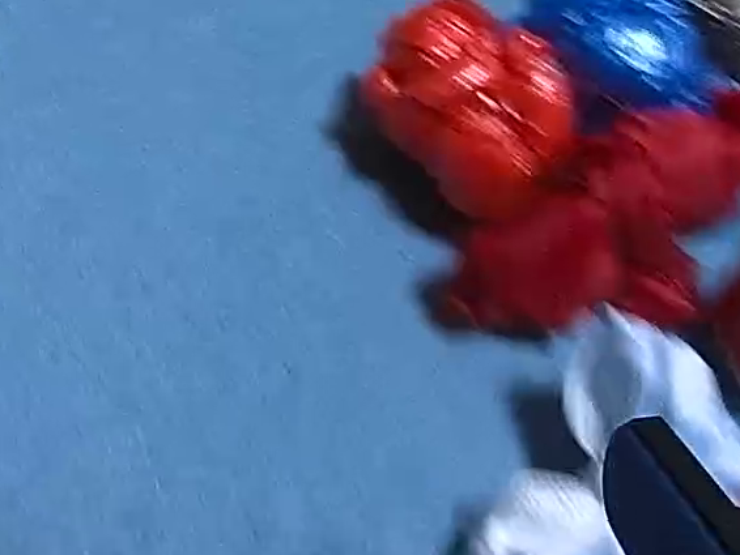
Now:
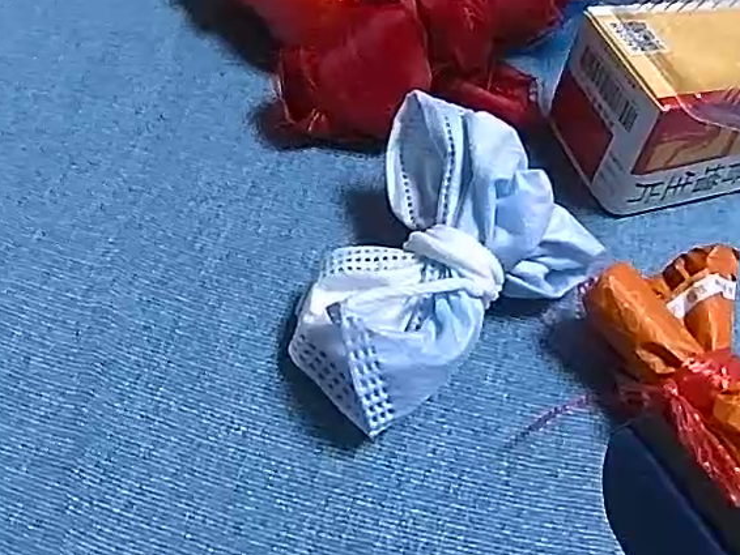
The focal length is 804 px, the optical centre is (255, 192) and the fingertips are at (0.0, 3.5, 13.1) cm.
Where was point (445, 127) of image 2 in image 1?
[638, 356]
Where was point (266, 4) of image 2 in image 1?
[441, 166]
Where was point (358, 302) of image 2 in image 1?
out of view
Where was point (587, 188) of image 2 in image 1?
out of view
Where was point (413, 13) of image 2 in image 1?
[606, 208]
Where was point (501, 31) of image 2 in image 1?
[682, 223]
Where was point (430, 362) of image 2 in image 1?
out of view
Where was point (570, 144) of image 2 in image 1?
[730, 344]
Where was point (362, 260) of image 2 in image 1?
[545, 497]
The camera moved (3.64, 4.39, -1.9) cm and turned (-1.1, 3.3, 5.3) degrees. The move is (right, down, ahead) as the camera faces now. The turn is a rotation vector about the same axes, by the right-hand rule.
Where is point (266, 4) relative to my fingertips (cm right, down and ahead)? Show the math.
In image 1: (441, 166)
Lens distortion: small
Without the rotation = (441, 166) rotated by (1.1, -3.3, -5.3) degrees = (389, 136)
Parallax in y = 136 - 4 = 132 px
Pixels from centre = 136 - 192 = -56 px
Depth = (focal length * move down - pixels from centre * move ahead) / parallax = (804 * 4.39 - (-56) * (-1.9)) / 132 = (3529.56 - 106.4) / 132 = 3423.16 / 132 = 25.9 cm
Right of the camera ~ 0.4 cm
Down from the camera ~ -6.2 cm
Offset = (right, down, depth) - fingertips = (0.4, -6.2, 25.9) - (0.0, 3.5, 13.1) = (0.4, -9.7, 12.8) cm
Between the fingers? no
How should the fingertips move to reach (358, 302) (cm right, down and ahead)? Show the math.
In image 1: out of view, so can't triangulate
Depth by eye ~ 17.0 cm
Right of the camera = (x - centre x) * depth / focal length = (358 - 255) * 17.0 / 804 = 2.2 cm
Down from the camera = (y - centre y) * depth / focal length = (302 - 192) * 17.0 / 804 = 2.3 cm
Offset = (right, down, depth) - fingertips = (2.2, 2.3, 17.0) - (0.0, 3.5, 13.1) = (2.2, -1.2, 3.9) cm
Between the fingers? no
